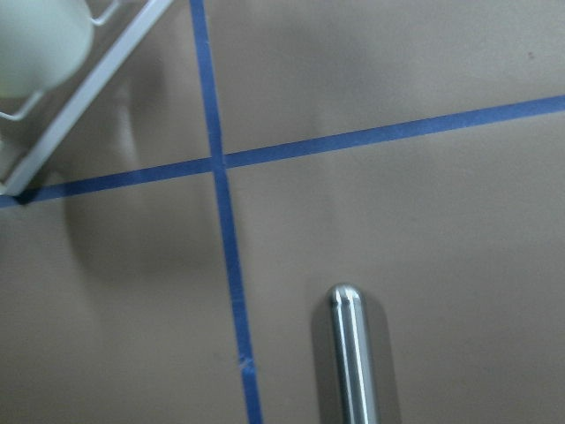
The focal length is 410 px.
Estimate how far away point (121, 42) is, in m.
0.28
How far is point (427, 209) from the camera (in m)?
0.26
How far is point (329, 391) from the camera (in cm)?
25.8
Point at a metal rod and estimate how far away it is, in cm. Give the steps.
Location: (346, 299)
Opposite edges: (337, 356), (370, 352)
Apparent span = √((370 − 337)² + (356 − 352)²) = 33 px
Real span ≈ 2.1 cm
Depth = focal length × real span / apparent span = 410 × 2.1 / 33 = 26.1 cm
